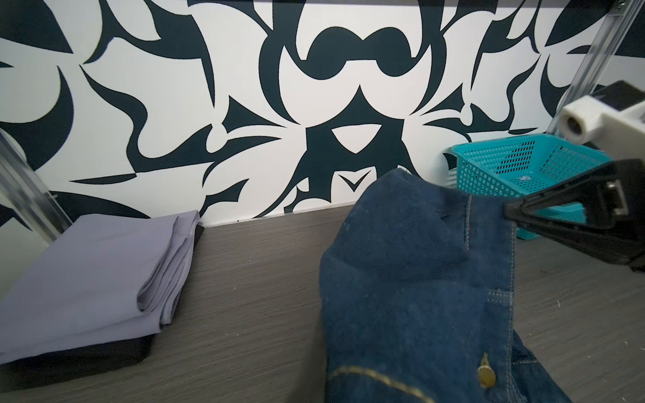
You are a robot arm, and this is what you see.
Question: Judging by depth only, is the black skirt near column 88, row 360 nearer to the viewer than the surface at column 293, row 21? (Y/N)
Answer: Y.

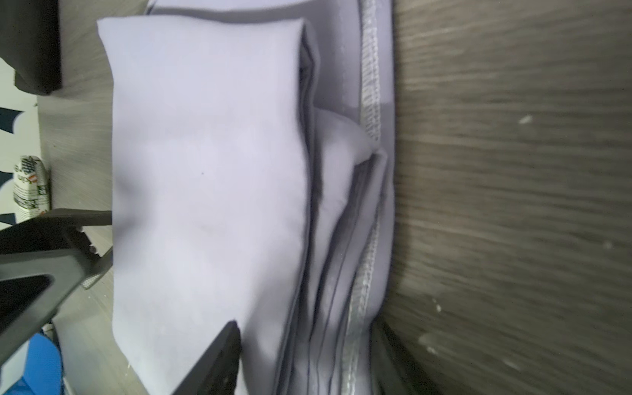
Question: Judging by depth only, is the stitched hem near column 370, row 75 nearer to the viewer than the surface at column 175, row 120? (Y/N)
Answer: Y.

